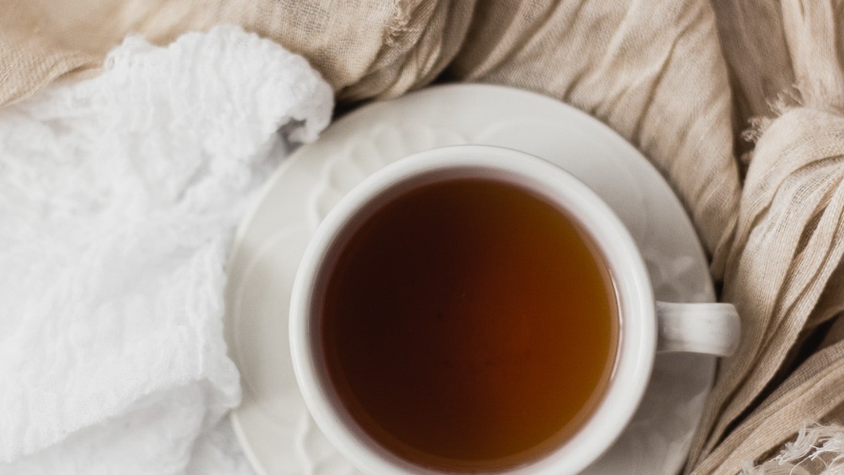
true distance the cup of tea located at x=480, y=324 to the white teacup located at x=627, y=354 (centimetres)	5.1
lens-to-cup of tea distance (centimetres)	39.3
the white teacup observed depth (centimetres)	36.0
